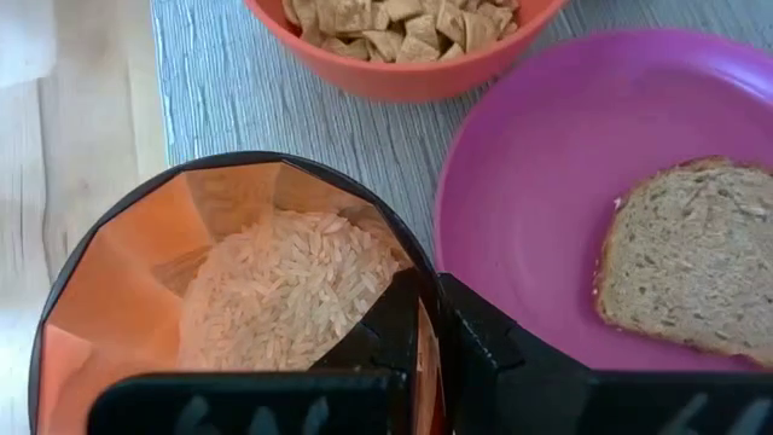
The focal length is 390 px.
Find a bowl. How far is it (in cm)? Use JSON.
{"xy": [388, 82], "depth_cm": 15.0}
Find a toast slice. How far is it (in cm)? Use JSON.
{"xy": [683, 291], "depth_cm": 16.5}
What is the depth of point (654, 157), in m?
0.195
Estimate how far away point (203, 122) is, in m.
0.222
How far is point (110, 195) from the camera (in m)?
0.218
